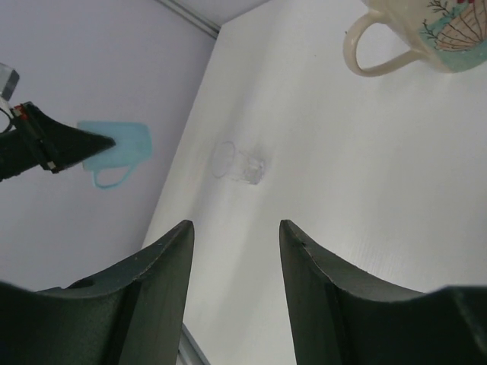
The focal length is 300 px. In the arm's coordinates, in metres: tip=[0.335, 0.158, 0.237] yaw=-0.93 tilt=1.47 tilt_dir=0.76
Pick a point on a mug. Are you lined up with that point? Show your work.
Mug: pixel (444, 32)
Going straight down, the gripper lands at: (420, 286)
Offset right in the image ~ 0.107 m
Offset up in the image ~ 0.185 m
Image right, in the arm's axes = (cos(yaw), sin(yaw)) = (cos(-0.93), sin(-0.93)) = (0.598, -0.802)
Image up, in the arm's axes = (-sin(yaw), cos(yaw)) = (0.802, 0.598)
Move = offset right * image right + offset up * image up = 0.107 * (0.598, -0.802) + 0.185 * (0.802, 0.598) = (0.212, 0.025) m
Goal = tip + move = (0.335, 0.158) + (0.212, 0.025) = (0.547, 0.183) m
Length of the move = sqrt(0.212**2 + 0.025**2) = 0.213 m
Lined up (within 0.02 m)? 0.213 >= 0.02, so no
